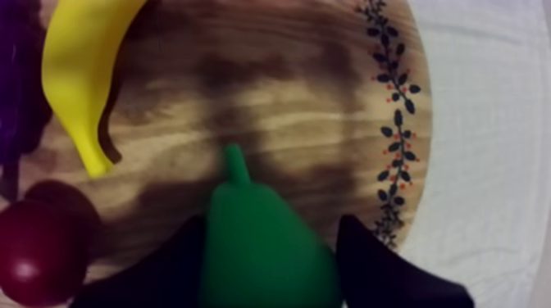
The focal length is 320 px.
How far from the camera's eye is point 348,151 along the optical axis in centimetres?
15.3

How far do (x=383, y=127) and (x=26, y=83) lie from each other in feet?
0.54

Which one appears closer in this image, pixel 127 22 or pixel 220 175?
pixel 127 22

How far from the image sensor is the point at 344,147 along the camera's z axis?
153 mm

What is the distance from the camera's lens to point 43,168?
118 mm

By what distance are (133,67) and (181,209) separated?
0.07m

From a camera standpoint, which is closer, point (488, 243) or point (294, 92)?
point (294, 92)

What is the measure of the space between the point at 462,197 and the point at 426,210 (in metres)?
0.03

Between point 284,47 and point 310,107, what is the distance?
31mm

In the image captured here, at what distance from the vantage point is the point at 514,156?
0.20 m

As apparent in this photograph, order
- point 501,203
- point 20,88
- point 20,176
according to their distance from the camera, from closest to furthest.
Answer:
1. point 20,88
2. point 20,176
3. point 501,203

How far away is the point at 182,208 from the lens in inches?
5.49

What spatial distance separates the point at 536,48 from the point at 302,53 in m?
0.22

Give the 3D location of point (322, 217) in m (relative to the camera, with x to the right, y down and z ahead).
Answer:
(0.019, 0.031, 0.155)

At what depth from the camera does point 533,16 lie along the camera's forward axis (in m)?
0.19

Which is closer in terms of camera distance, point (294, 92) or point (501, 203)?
point (294, 92)

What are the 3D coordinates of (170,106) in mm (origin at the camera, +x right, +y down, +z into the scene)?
(-50, -22, 133)

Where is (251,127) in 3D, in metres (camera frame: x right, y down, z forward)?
(-0.015, -0.013, 0.143)

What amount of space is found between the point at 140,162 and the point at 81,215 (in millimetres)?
40

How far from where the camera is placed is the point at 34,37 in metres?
0.10

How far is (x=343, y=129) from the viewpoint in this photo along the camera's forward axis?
0.15m

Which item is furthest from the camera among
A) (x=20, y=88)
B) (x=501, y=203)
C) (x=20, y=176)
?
(x=501, y=203)

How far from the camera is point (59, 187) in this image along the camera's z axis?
4.77 inches
